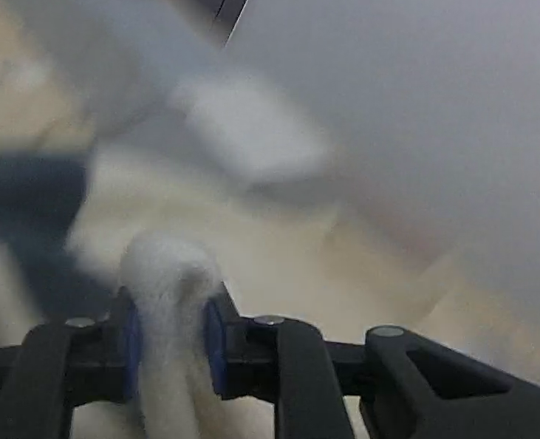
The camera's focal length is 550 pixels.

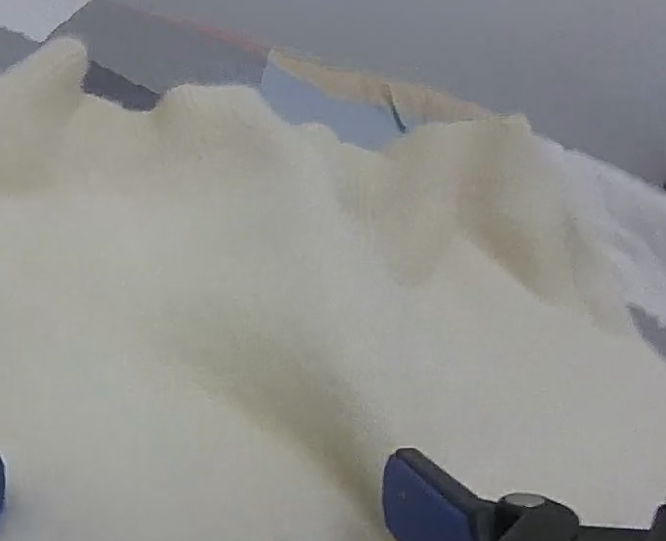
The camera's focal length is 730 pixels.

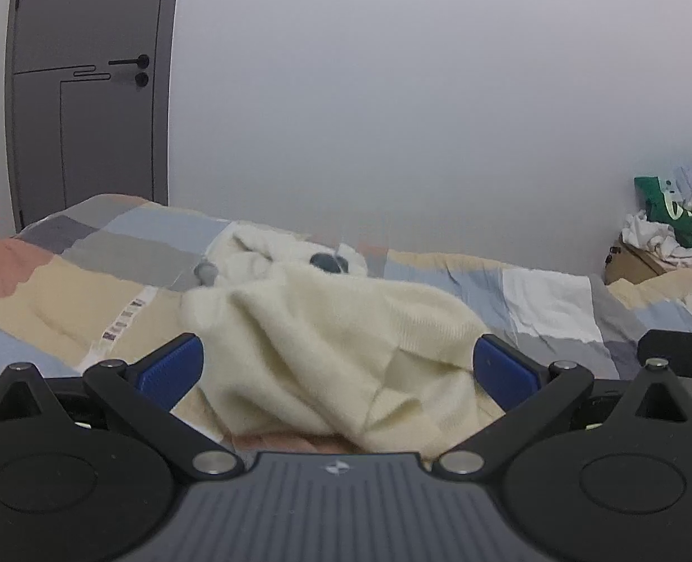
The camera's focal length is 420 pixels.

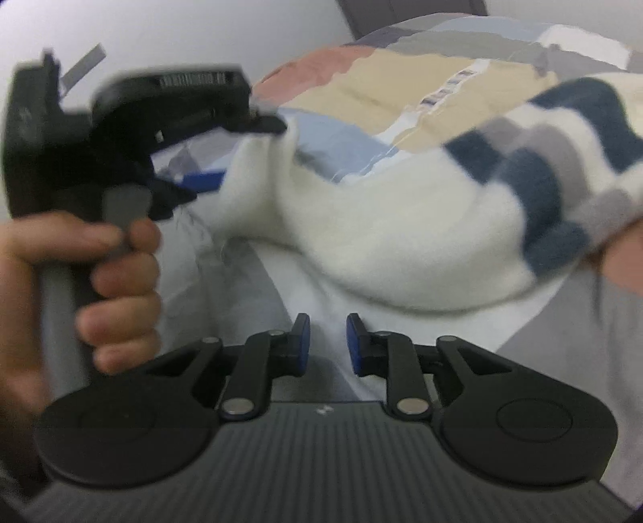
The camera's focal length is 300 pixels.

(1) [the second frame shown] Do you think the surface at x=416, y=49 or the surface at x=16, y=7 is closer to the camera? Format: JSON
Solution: {"value": "surface at x=16, y=7"}
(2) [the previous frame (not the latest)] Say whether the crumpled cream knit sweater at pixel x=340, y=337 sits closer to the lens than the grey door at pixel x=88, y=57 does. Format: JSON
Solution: {"value": true}
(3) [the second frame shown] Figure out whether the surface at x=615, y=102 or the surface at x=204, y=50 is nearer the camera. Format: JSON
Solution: {"value": "surface at x=204, y=50"}
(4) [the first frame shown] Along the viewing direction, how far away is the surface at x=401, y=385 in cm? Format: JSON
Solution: {"value_cm": 8.1}
